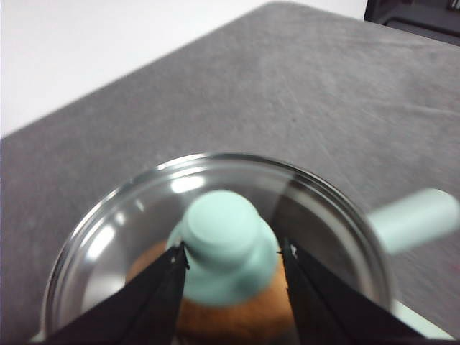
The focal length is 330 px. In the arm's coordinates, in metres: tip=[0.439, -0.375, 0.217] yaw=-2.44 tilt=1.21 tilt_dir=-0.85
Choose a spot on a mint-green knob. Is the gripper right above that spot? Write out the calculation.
Mint-green knob: at (226, 238)
Spot straight below the gripper: (237, 251)
Error right in the picture ≈ -0.003 m
Error up in the picture ≈ 0.003 m
Picture right, in the arm's axes = (cos(yaw), sin(yaw)) = (cos(-2.44), sin(-2.44)) = (-0.764, -0.645)
Picture up, in the arm's axes = (-sin(yaw), cos(yaw)) = (0.645, -0.764)
Move = error right · picture right + error up · picture up = -0.003 · (-0.764, -0.645) + 0.003 · (0.645, -0.764) = (0.004, 0.000) m
Target = tip + move = (0.439, -0.375) + (0.004, 0.000) = (0.443, -0.375) m
Length of the move = √(0.004² + 0.000²) = 0.004 m
Lined up (within 0.02 m)? 0.004 < 0.02, so yes
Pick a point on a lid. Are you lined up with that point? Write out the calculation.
Lid: at (144, 208)
Spot straight below the gripper: (237, 251)
Error right in the picture ≈ -0.058 m
Error up in the picture ≈ 0.061 m
Picture right, in the arm's axes = (cos(yaw), sin(yaw)) = (cos(-2.44), sin(-2.44)) = (-0.764, -0.645)
Picture up, in the arm's axes = (-sin(yaw), cos(yaw)) = (0.645, -0.764)
Move = error right · picture right + error up · picture up = -0.058 · (-0.764, -0.645) + 0.061 · (0.645, -0.764) = (0.084, -0.009) m
Target = tip + move = (0.439, -0.375) + (0.084, -0.009) = (0.523, -0.384) m
Length of the move = √(0.084² + (-0.009)²) = 0.084 m
Lined up (within 0.02 m)? 0.084 ≥ 0.02, so no
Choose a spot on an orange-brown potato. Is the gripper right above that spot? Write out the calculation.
Orange-brown potato: at (237, 316)
Spot straight below the gripper: (237, 251)
Error right in the picture ≈ -0.003 m
Error up in the picture ≈ -0.009 m
Picture right, in the arm's axes = (cos(yaw), sin(yaw)) = (cos(-2.44), sin(-2.44)) = (-0.764, -0.645)
Picture up, in the arm's axes = (-sin(yaw), cos(yaw)) = (0.645, -0.764)
Move = error right · picture right + error up · picture up = -0.003 · (-0.764, -0.645) + (-0.009) · (0.645, -0.764) = (-0.004, 0.009) m
Target = tip + move = (0.439, -0.375) + (-0.004, 0.009) = (0.435, -0.366) m
Length of the move = √((-0.004)² + 0.009²) = 0.010 m
Lined up (within 0.02 m)? 0.010 < 0.02, so yes
